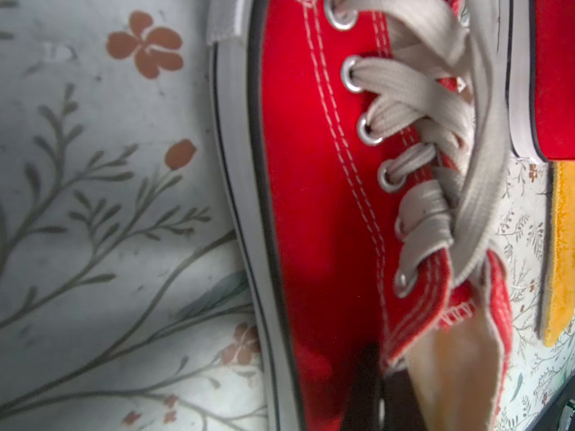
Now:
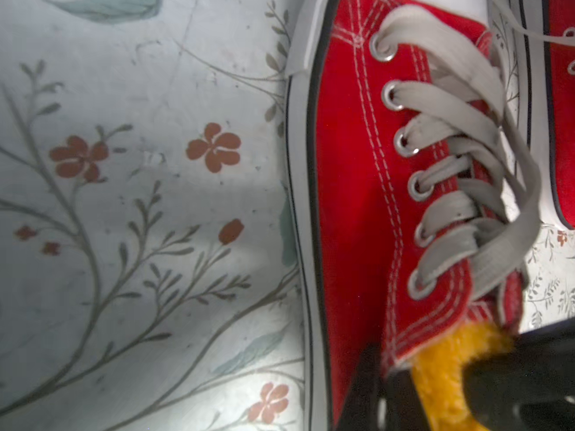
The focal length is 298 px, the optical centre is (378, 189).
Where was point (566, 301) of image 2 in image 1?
[534, 234]
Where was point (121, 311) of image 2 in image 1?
[41, 250]
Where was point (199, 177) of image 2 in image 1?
[130, 83]
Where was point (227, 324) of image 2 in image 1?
[187, 262]
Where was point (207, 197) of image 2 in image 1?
[144, 110]
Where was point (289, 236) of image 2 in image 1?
hidden
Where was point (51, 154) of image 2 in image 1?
out of view
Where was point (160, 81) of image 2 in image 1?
out of view
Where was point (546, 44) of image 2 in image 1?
out of view
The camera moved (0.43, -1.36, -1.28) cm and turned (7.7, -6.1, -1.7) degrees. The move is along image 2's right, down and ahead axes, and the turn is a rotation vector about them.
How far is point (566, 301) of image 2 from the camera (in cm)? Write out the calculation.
Match in image 1: (534, 234)
Lens distortion: small, but non-square pixels can throw off triangulation
Estimated depth ≈ 26.9 cm
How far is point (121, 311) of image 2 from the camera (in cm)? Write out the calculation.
Match in image 1: (41, 250)
Lens distortion: small, but non-square pixels can throw off triangulation
Estimated depth ≈ 9.3 cm
